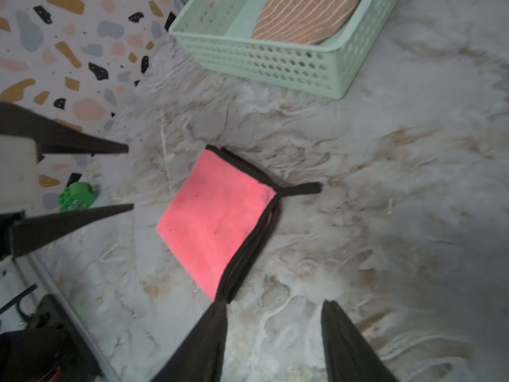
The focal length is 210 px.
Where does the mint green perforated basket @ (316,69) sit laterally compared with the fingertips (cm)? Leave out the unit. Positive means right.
+4.7

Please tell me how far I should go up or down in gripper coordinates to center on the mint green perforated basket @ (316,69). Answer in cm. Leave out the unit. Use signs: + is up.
+9.4

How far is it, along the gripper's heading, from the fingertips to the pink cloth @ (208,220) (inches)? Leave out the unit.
7.0

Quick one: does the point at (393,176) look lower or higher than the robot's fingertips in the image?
higher

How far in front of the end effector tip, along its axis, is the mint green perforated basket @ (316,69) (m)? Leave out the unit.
0.225

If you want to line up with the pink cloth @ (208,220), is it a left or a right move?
left

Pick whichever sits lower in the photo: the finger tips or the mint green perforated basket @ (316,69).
the finger tips

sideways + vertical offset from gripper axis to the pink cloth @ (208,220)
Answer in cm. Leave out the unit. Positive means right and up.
[-9.2, -7.5]

